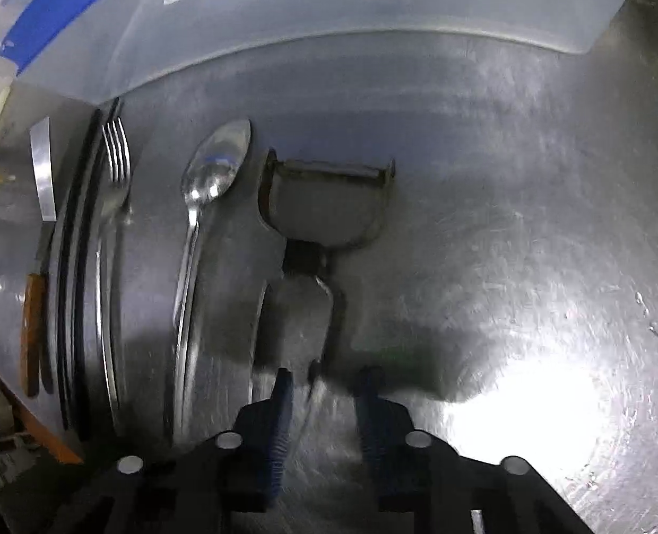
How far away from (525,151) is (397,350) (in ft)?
0.34

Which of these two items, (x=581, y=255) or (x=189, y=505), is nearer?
(x=189, y=505)

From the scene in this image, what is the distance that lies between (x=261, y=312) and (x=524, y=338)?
0.12m

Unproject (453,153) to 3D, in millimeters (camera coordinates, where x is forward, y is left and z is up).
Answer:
(131, -55, 51)

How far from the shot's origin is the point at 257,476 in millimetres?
62

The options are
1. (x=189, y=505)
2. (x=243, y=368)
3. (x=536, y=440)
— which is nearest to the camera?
(x=189, y=505)

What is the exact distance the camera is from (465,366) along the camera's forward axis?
117 mm

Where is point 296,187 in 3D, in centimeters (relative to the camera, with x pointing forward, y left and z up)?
(15.0, 1.5, 3.7)

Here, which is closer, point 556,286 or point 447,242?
point 556,286

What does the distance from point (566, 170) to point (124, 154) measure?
0.892ft

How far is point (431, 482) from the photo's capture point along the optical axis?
0.187ft

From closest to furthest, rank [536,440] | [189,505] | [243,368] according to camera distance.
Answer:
1. [189,505]
2. [536,440]
3. [243,368]

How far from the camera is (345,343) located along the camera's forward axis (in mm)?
132

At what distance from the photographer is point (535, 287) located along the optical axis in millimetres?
116

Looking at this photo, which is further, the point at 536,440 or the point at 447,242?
the point at 447,242

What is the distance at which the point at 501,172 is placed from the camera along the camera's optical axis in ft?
0.41

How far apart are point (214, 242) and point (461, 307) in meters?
0.12

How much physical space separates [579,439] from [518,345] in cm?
6.0

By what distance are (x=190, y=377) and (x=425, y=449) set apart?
0.433 feet

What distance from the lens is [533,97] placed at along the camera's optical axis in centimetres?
12.0

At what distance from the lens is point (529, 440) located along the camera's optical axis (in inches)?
4.14

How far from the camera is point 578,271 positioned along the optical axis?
0.363 feet

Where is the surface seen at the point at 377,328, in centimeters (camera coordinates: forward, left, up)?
(13.0, -2.0, -2.5)
